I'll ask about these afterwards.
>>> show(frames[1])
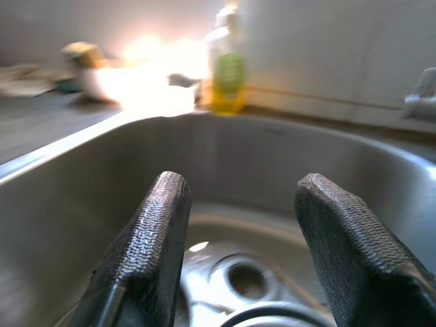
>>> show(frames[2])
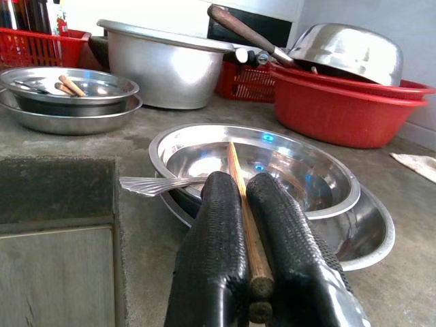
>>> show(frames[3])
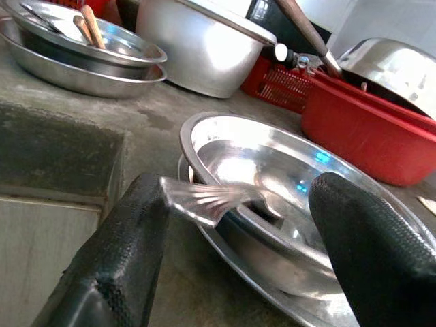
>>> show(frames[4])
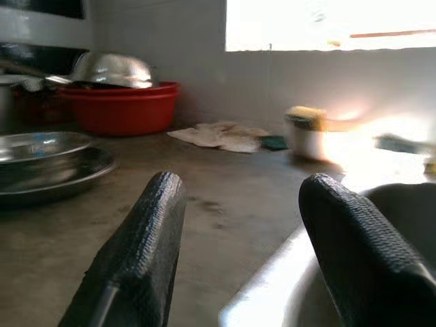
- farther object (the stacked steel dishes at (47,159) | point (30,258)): The stacked steel dishes at (47,159).
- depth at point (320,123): 17.7 in.
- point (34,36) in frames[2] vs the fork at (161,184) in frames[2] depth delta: 12.6 in.
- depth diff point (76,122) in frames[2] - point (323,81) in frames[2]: -4.2 in.
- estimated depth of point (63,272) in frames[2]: 13.3 in.
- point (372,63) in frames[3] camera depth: 15.4 in.
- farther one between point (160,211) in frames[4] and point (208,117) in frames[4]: Point (208,117) in frames[4].
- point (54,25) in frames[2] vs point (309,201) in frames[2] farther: Point (54,25) in frames[2].
